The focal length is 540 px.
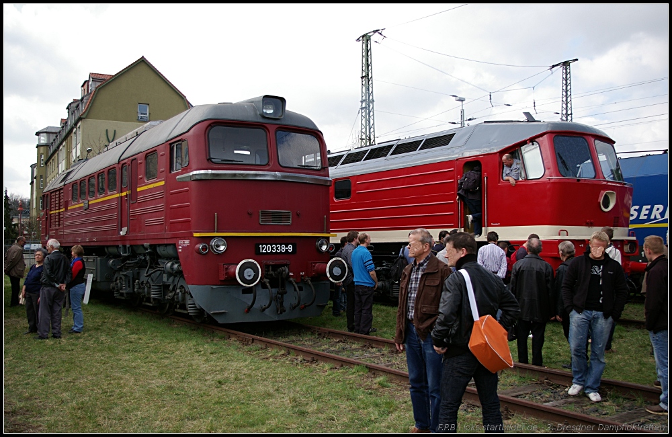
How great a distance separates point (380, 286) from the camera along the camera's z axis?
13.6 meters

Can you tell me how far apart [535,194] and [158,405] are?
7.72m

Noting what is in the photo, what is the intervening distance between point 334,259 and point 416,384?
4949mm

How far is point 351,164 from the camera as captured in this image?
49.0 ft

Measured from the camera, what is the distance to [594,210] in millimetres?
10484

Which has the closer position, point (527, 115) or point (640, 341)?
point (640, 341)

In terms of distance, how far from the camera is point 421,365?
499cm

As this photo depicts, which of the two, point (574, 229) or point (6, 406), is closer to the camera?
point (6, 406)

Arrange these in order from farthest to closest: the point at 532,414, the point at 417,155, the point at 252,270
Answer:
the point at 417,155, the point at 252,270, the point at 532,414

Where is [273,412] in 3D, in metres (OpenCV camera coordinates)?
(-0.65, 2.00, 5.61)

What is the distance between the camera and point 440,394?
4.64 meters

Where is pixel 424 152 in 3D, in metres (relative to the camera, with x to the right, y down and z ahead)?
(2.06, -1.54, 12.66)

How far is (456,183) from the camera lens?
462 inches

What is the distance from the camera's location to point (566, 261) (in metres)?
7.64

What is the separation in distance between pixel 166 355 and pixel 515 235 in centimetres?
678

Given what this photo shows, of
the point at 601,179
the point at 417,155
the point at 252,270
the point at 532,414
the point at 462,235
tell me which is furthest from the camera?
the point at 417,155

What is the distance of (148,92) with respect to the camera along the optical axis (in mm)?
39094

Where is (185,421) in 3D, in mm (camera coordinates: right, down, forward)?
(-1487, 2013, 5375)

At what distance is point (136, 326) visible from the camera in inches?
424

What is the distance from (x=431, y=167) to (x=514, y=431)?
25.9 ft

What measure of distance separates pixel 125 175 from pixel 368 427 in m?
8.76

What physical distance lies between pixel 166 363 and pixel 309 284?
115 inches

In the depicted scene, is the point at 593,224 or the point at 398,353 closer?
the point at 398,353
